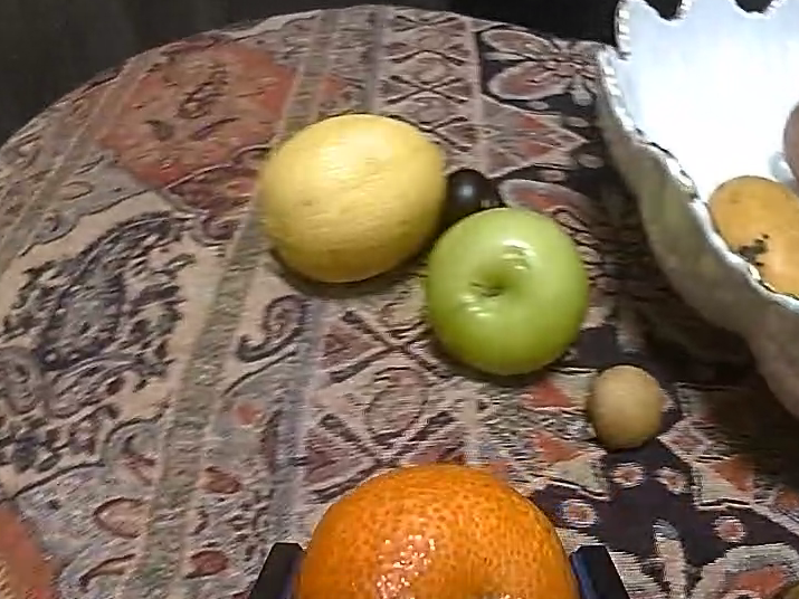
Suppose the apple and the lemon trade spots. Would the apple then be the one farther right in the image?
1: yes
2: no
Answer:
2: no
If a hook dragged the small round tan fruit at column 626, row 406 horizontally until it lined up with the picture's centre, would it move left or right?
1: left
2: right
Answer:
1: left
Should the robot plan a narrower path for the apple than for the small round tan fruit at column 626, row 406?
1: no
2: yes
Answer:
1: no
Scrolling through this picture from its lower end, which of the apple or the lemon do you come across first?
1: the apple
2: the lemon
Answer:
1: the apple
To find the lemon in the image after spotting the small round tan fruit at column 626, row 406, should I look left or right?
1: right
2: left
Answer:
2: left
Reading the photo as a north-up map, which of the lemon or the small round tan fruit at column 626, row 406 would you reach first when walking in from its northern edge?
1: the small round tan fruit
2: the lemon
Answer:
2: the lemon
